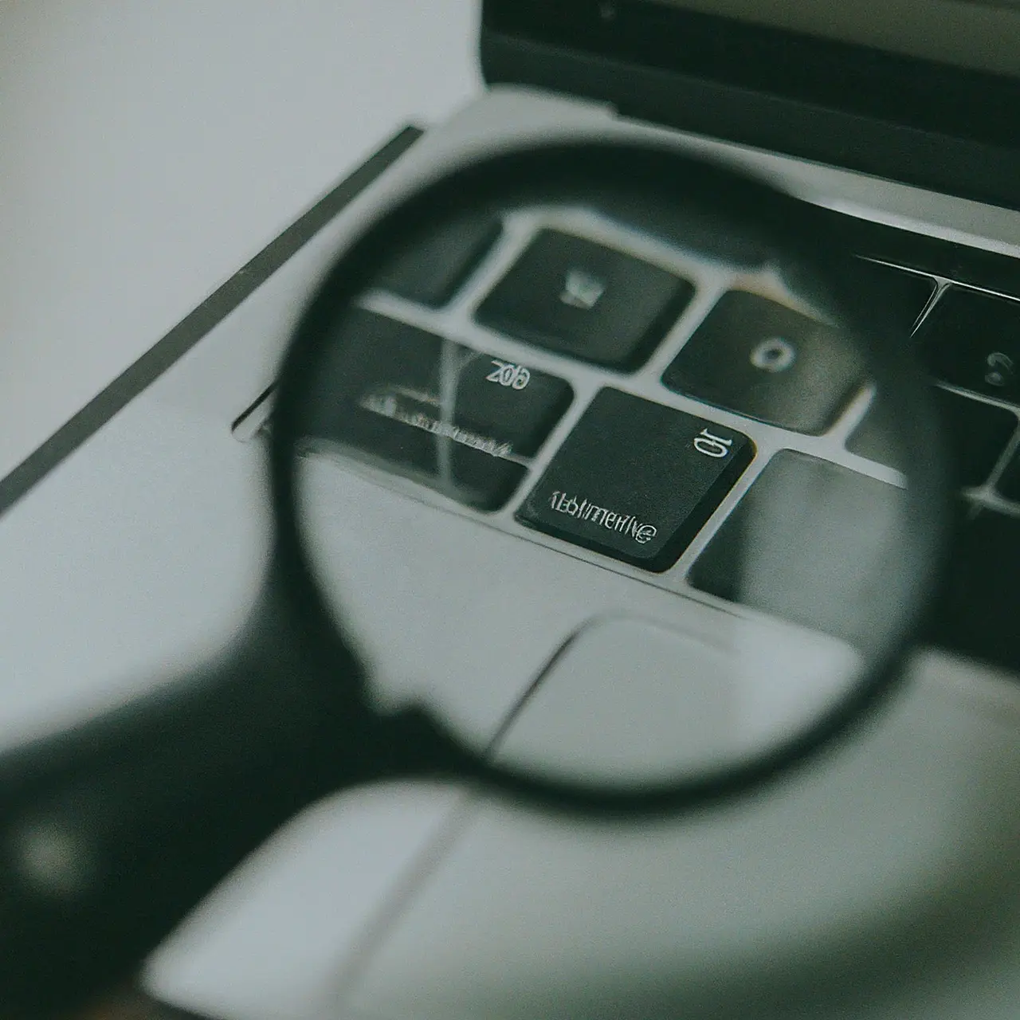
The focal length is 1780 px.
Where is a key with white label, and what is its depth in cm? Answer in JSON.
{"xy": [637, 480], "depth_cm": 14.7}
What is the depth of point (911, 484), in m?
0.137
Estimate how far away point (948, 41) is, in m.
0.159
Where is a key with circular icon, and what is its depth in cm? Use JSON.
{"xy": [766, 364], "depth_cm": 15.5}
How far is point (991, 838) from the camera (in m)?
0.133
